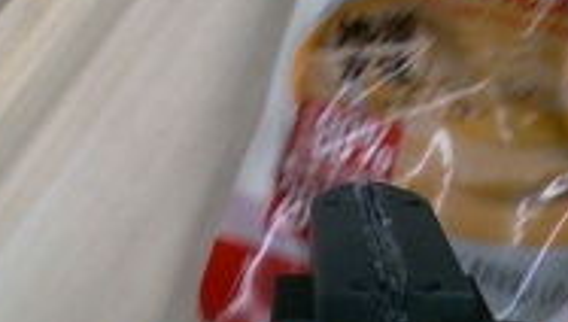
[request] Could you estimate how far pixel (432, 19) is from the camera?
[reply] The depth is 5.3 in.
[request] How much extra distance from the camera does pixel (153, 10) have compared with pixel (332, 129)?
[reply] 2.0 in behind.
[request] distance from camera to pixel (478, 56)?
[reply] 5.3 in or so.
